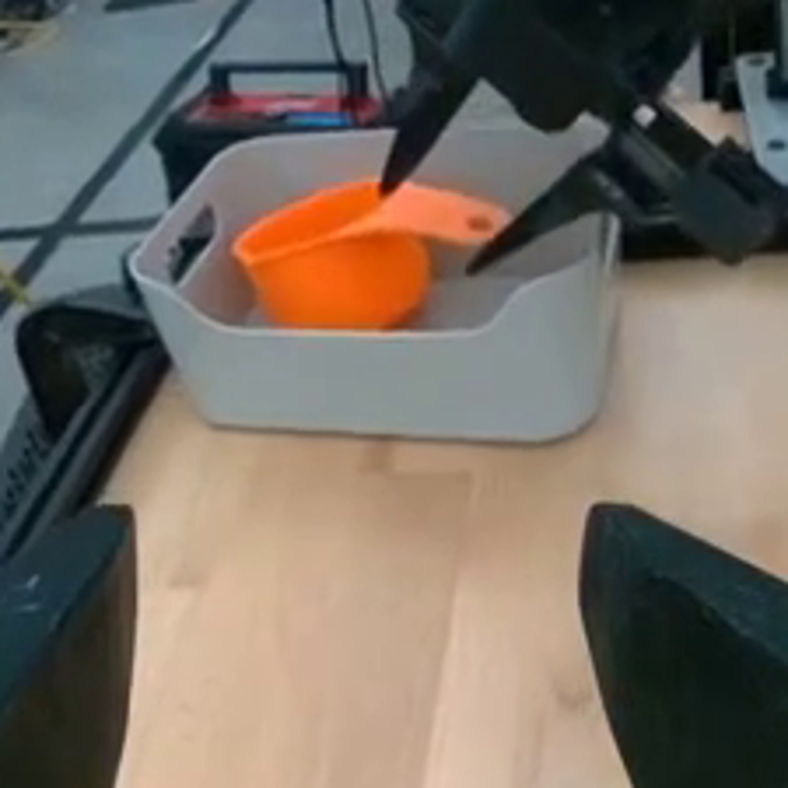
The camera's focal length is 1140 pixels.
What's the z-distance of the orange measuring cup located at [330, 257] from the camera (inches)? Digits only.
19.3
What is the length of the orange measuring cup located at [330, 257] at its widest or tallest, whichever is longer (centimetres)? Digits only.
10.3
